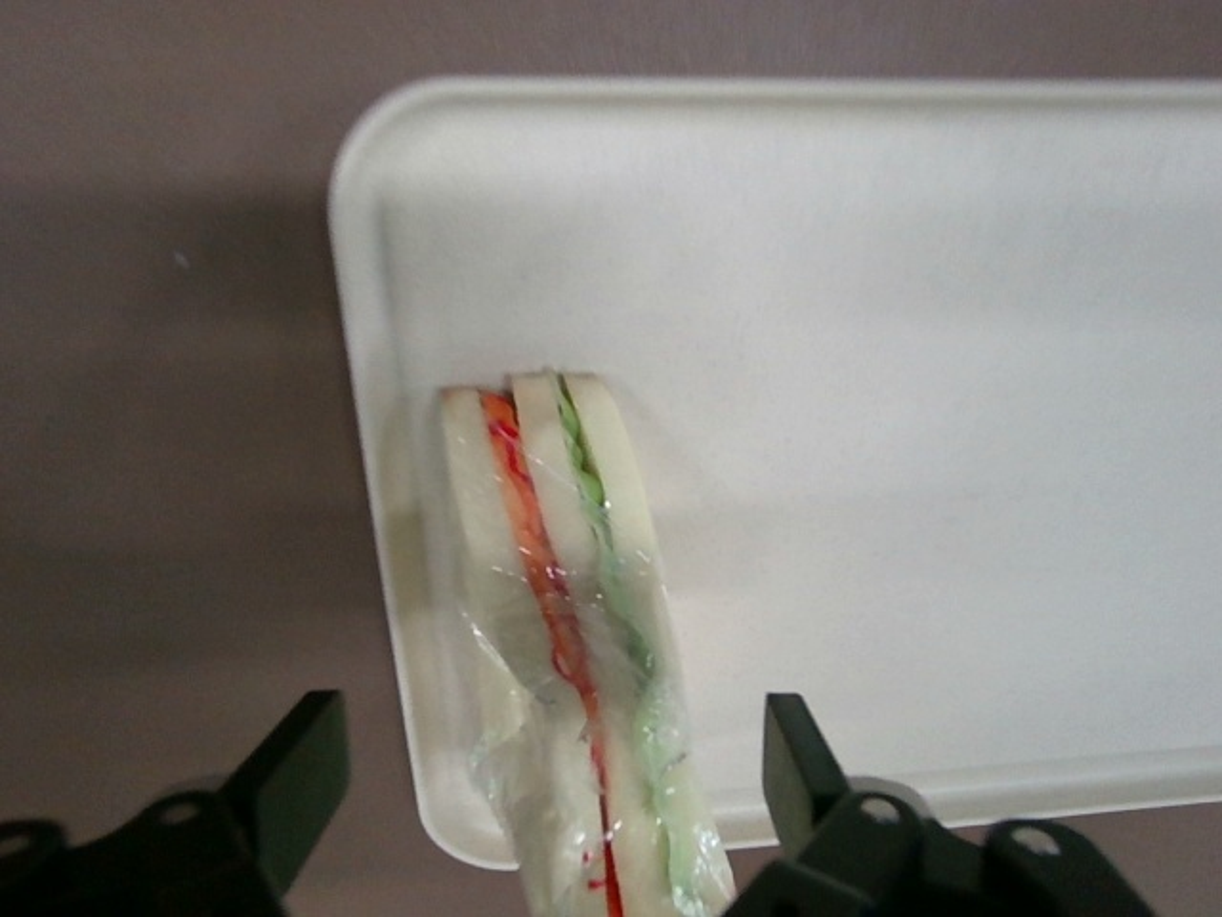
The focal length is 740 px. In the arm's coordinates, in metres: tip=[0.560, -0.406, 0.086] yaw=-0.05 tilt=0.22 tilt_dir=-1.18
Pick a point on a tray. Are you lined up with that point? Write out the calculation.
Tray: pixel (917, 287)
Spot straight below the gripper: (558, 648)
Offset right in the image ≈ 0.111 m
Offset up in the image ≈ 0.078 m
Image right, in the arm's axes = (cos(yaw), sin(yaw)) = (cos(-0.05), sin(-0.05)) = (0.999, -0.050)
Image up, in the arm's axes = (-sin(yaw), cos(yaw)) = (0.050, 0.999)
Move = offset right × image right + offset up × image up = 0.111 × (0.999, -0.050) + 0.078 × (0.050, 0.999) = (0.115, 0.072) m
New position = tip + move = (0.560, -0.406) + (0.115, 0.072) = (0.675, -0.334) m
Distance to move = √(0.115² + 0.072²) = 0.136 m
Lined up (within 0.02 m)? 0.136 ≥ 0.02, so no
